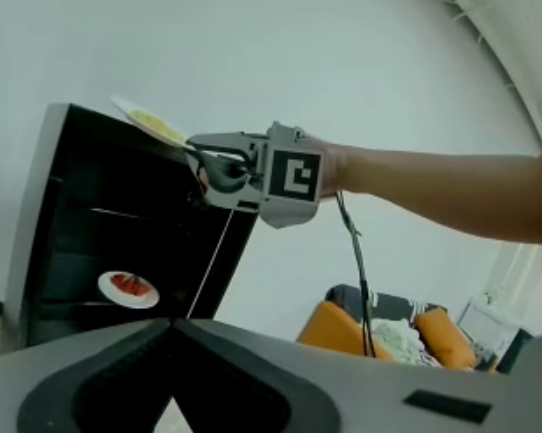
Of the pair point (158,34) and point (239,277), the one farther out is point (239,277).
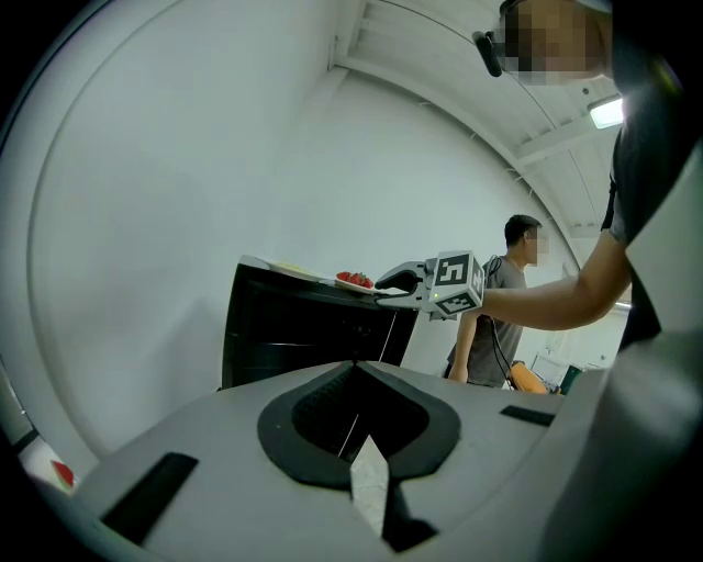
Of the pair point (302,193) and point (446,356), the one farther out is point (446,356).
